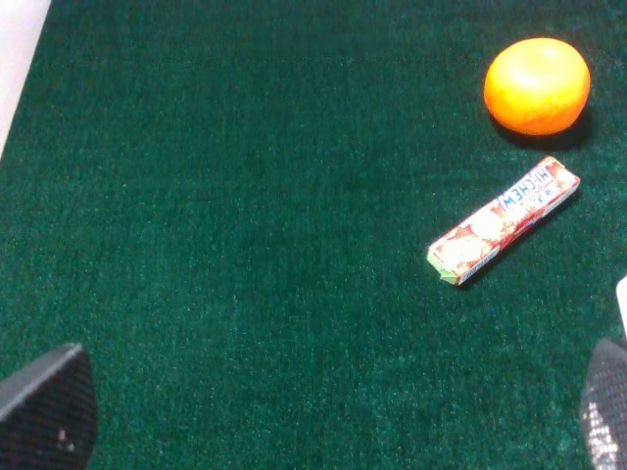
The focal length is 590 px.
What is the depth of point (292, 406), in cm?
36.6
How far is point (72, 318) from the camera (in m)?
0.400
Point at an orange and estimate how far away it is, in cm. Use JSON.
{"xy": [536, 90], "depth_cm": 43.2}
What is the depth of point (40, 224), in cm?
44.2
